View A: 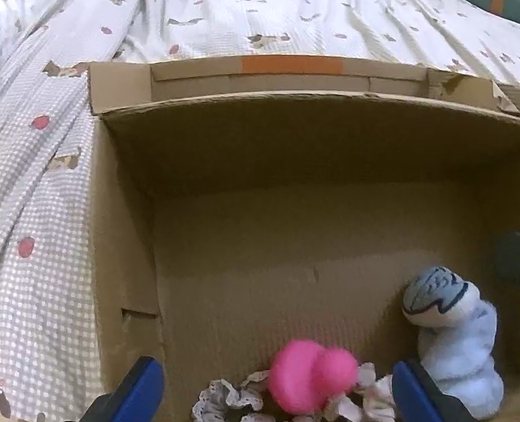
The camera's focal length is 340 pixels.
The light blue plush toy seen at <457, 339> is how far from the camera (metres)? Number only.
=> 0.179
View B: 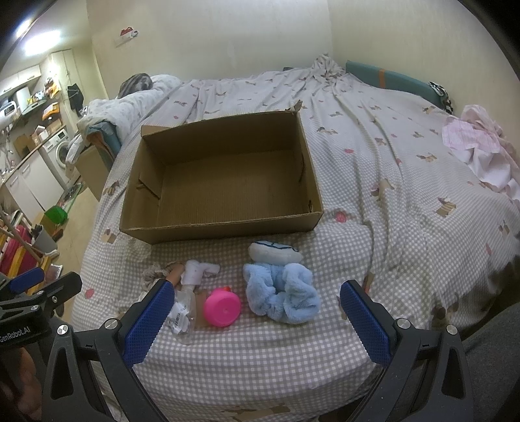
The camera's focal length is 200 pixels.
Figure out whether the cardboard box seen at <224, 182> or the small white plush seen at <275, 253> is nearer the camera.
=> small white plush
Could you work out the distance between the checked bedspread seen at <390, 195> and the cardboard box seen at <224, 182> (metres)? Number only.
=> 0.305
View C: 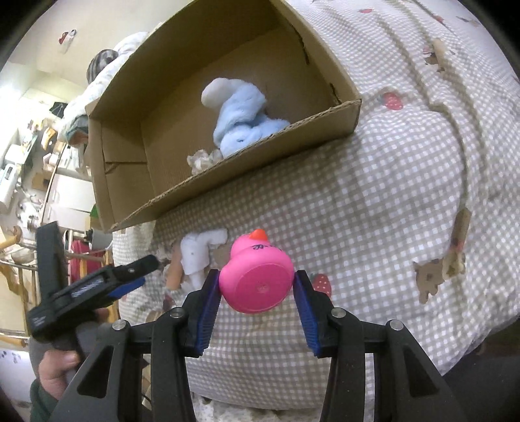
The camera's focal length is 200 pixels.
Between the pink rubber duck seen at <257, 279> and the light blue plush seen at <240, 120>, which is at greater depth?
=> light blue plush
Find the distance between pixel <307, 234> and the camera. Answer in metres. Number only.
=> 0.163
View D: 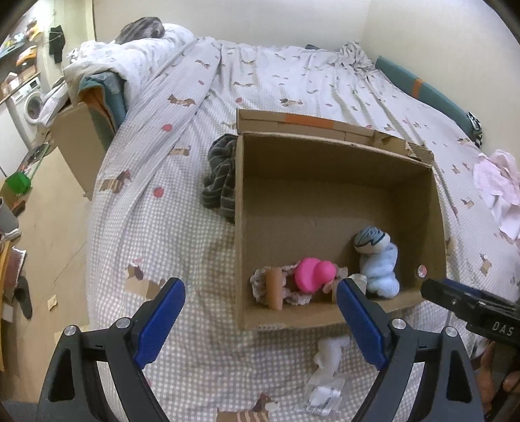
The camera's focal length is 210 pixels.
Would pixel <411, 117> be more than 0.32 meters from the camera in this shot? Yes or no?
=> Yes.
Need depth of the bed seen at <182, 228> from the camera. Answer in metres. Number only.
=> 0.312
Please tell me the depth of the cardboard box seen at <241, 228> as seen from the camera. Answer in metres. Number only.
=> 0.184
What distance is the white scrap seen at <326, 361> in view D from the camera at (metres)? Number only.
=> 0.191
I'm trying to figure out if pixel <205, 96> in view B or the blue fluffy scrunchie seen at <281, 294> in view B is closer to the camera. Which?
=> blue fluffy scrunchie seen at <281, 294> in view B
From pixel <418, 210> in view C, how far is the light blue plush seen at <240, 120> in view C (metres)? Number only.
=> 0.163
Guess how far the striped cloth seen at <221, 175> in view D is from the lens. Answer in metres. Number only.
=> 0.320
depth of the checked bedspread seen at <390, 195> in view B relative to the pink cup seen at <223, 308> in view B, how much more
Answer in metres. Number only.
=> 0.078
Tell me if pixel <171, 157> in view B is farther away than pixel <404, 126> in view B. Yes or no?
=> No.
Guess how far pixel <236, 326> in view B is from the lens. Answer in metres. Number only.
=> 0.209
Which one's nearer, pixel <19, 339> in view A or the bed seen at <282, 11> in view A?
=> pixel <19, 339> in view A
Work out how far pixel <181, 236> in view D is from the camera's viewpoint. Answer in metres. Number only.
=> 0.304
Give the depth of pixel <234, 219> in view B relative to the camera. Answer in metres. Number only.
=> 0.331
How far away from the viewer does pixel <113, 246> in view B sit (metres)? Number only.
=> 0.324
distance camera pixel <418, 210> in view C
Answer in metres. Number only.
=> 0.111
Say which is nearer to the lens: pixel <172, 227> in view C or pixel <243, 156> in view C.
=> pixel <243, 156> in view C
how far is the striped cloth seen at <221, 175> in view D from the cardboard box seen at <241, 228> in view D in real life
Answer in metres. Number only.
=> 0.159
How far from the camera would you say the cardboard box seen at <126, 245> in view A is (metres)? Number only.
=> 0.165
